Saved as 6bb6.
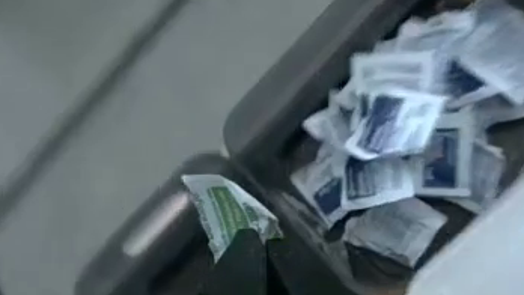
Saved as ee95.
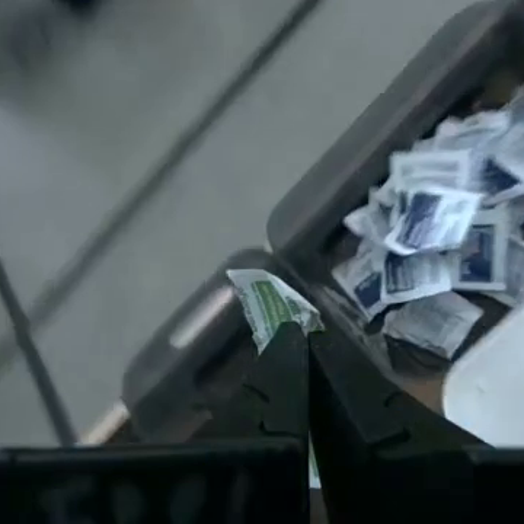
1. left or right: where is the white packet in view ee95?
right
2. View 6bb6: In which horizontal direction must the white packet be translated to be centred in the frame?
left
